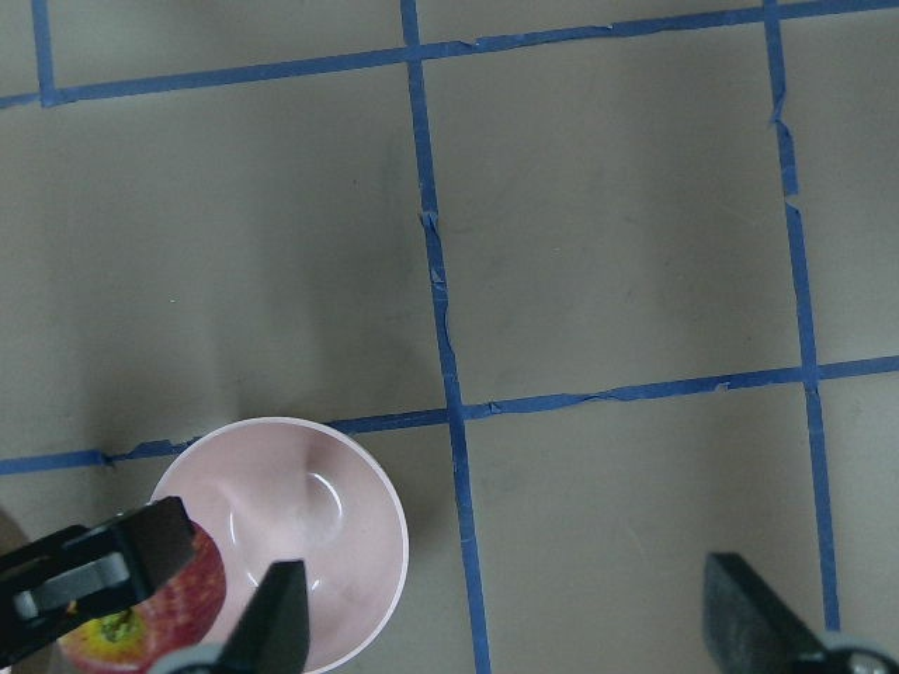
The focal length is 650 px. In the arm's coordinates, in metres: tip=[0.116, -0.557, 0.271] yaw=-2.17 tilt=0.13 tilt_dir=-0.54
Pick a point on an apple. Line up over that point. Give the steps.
Apple: at (122, 642)
Where the gripper would land: (476, 439)
Offset right in the picture ≈ -0.156 m
Offset up in the picture ≈ -0.064 m
Picture right, in the arm's axes = (cos(yaw), sin(yaw)) = (cos(-2.17), sin(-2.17)) = (-0.564, -0.826)
Picture up, in the arm's axes = (-sin(yaw), cos(yaw)) = (0.826, -0.564)
Move = offset right · picture right + offset up · picture up = -0.156 · (-0.564, -0.826) + (-0.064) · (0.826, -0.564) = (0.035, 0.165) m
New position = tip + move = (0.116, -0.557) + (0.035, 0.165) = (0.151, -0.392) m
Length of the move = √(0.035² + 0.165²) = 0.169 m
Lined up to begin with (within 0.02 m)? 0.169 ≥ 0.02, so no
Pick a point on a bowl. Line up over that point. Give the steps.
Bowl: at (278, 487)
Where the gripper would land: (476, 439)
Offset right in the picture ≈ -0.131 m
Offset up in the picture ≈ -0.029 m
Picture right, in the arm's axes = (cos(yaw), sin(yaw)) = (cos(-2.17), sin(-2.17)) = (-0.564, -0.826)
Picture up, in the arm's axes = (-sin(yaw), cos(yaw)) = (0.826, -0.564)
Move = offset right · picture right + offset up · picture up = -0.131 · (-0.564, -0.826) + (-0.029) · (0.826, -0.564) = (0.050, 0.125) m
New position = tip + move = (0.116, -0.557) + (0.050, 0.125) = (0.166, -0.432) m
Length of the move = √(0.050² + 0.125²) = 0.135 m
Lined up to begin with (within 0.02 m)? 0.135 ≥ 0.02, so no
